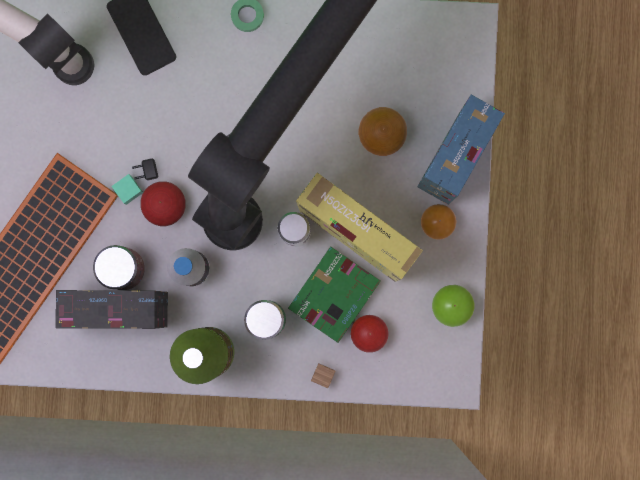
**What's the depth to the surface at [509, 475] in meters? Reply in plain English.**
It's about 3.37 metres away.

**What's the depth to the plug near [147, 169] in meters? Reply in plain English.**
It's about 2.67 metres away.

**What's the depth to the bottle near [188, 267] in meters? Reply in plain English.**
It's about 2.51 metres away.

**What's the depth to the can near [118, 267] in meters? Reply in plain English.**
It's about 2.57 metres away.

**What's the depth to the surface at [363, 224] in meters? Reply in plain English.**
It's about 2.40 metres away.

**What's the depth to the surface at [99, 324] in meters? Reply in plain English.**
It's about 2.48 metres away.

